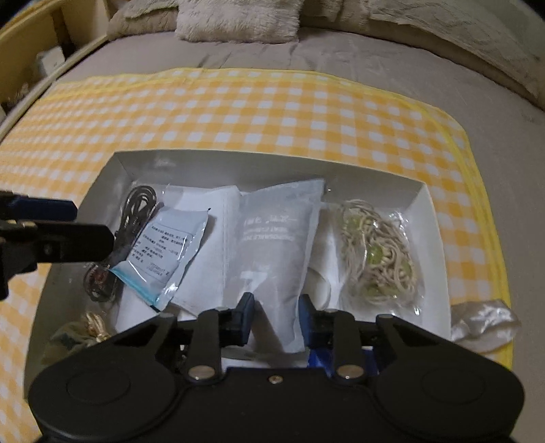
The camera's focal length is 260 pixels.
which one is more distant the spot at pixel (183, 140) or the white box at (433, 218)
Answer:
My answer is the spot at pixel (183, 140).
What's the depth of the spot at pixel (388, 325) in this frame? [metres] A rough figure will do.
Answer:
Depth: 0.09 metres.
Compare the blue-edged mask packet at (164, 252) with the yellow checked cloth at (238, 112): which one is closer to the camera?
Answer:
Going with the blue-edged mask packet.
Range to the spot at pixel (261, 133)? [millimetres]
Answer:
I'd estimate 297 millimetres.
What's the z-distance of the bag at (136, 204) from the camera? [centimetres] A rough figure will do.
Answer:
The depth is 22 centimetres.
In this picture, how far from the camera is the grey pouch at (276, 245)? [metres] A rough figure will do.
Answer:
Roughly 0.18 metres from the viewpoint.
